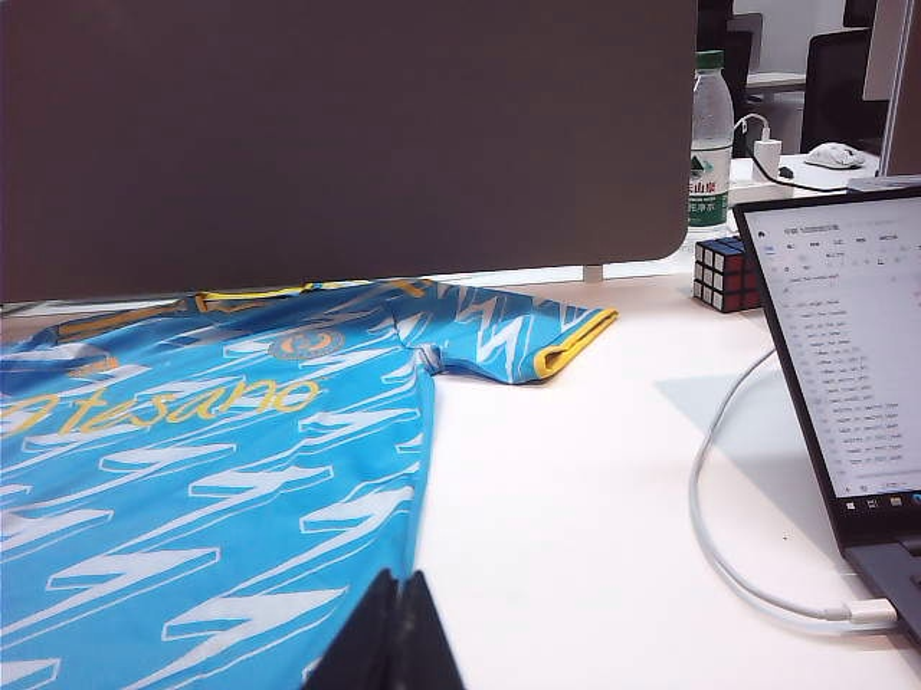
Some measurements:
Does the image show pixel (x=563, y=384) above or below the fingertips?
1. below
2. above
2
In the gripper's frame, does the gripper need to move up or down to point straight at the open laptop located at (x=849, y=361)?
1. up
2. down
2
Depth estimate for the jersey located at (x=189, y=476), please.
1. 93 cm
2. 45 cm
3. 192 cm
2
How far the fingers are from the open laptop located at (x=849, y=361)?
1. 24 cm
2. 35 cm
2
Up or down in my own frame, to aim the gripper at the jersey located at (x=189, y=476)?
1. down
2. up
1
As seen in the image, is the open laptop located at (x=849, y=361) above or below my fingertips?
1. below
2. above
2
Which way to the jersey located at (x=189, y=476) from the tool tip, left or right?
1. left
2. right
1
